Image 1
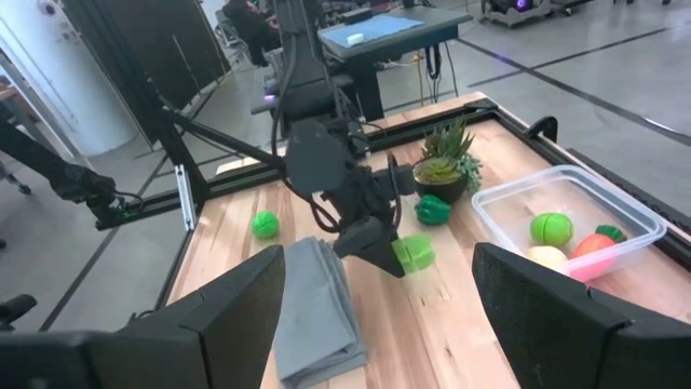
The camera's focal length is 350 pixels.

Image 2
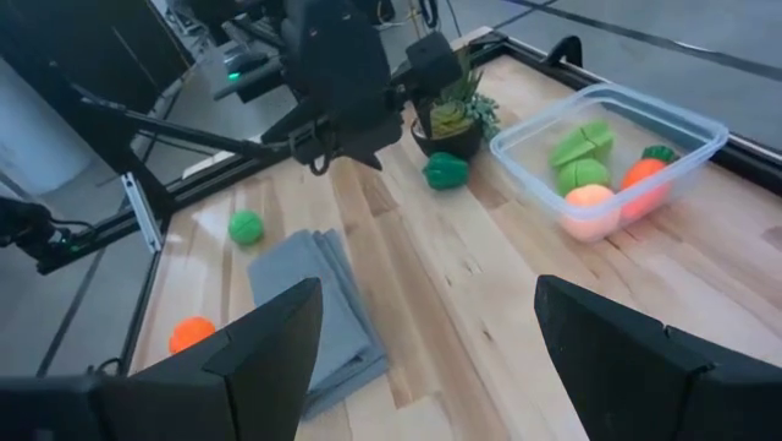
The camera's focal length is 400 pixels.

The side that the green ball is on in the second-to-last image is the right.
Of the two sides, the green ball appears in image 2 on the left.
